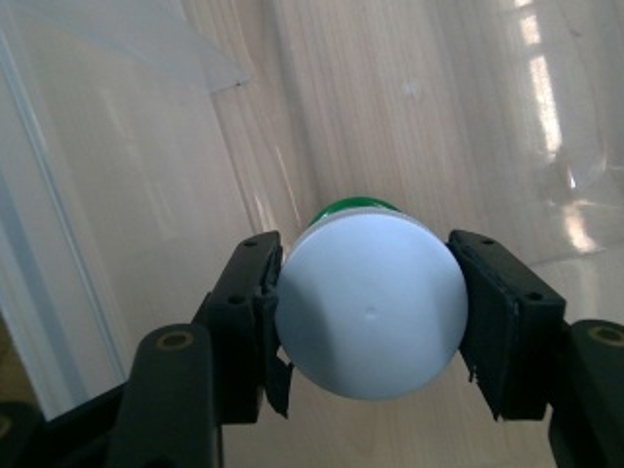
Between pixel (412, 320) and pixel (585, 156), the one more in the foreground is pixel (412, 320).
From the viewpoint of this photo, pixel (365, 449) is 7 inches away.
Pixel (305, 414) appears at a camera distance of 7 inches.
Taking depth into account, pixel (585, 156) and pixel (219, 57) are 5 inches apart.
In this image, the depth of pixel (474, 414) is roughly 6 inches.
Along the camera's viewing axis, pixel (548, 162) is 6 inches out.
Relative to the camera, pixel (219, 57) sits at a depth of 6 inches.
